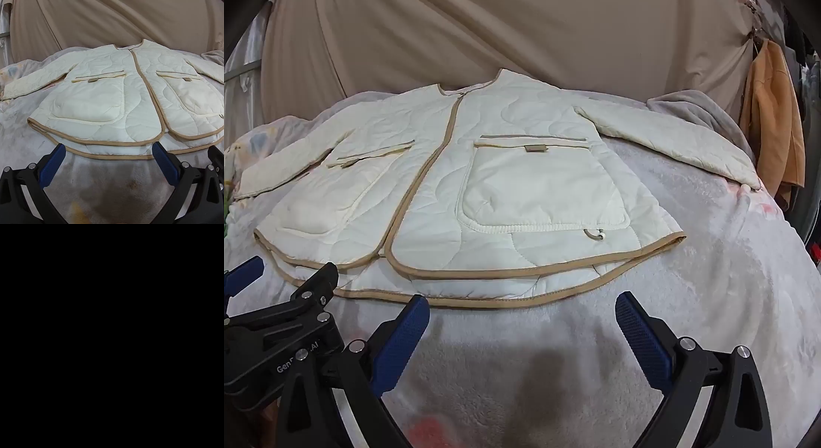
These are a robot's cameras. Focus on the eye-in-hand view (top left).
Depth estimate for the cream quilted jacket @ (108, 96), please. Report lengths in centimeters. Approximately 19.9 centimeters.
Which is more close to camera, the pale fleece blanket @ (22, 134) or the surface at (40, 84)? That's the pale fleece blanket @ (22, 134).
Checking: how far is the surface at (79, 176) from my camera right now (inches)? Roughly 4.5 inches from the viewpoint.
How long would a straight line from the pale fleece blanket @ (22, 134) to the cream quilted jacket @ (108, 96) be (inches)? It's about 8.5 inches.
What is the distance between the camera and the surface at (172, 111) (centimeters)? Close to 16.4 centimeters.
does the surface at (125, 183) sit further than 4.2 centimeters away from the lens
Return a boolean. true
